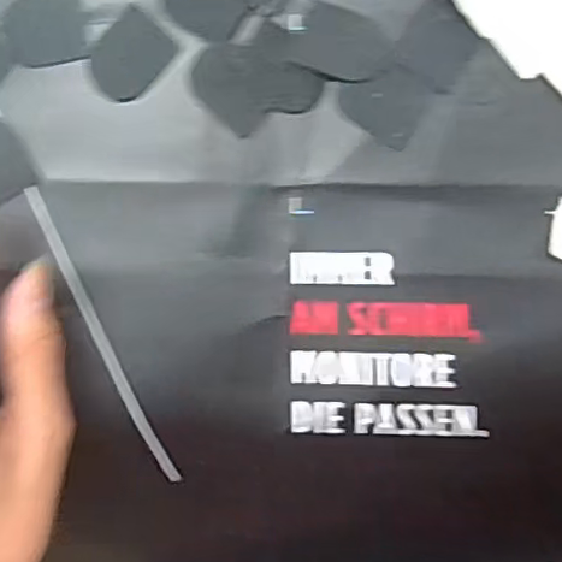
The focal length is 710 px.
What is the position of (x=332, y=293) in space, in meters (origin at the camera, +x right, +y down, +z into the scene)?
(0.018, 0.003, 0.277)

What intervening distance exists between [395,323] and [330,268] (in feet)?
0.10

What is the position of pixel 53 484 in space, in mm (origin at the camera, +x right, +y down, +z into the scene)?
(-79, 68, 249)

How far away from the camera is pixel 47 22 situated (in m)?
0.26

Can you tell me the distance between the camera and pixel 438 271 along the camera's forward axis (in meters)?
0.28

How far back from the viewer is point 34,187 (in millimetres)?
267

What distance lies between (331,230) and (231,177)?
0.04m

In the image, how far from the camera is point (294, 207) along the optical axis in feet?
0.90

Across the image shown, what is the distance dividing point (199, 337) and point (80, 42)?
0.408 feet

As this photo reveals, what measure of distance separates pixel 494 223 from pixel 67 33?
0.588 ft

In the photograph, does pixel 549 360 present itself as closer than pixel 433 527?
Yes

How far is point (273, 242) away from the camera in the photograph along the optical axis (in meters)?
0.27

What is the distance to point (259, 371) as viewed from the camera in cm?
28.0

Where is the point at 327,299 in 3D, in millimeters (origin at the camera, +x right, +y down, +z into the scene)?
(16, 5, 277)

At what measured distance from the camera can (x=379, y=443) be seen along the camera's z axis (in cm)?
39.6

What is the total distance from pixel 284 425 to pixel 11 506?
102 millimetres

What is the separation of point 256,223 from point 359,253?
0.04 metres

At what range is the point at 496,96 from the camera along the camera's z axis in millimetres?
269

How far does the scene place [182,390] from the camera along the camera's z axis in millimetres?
281
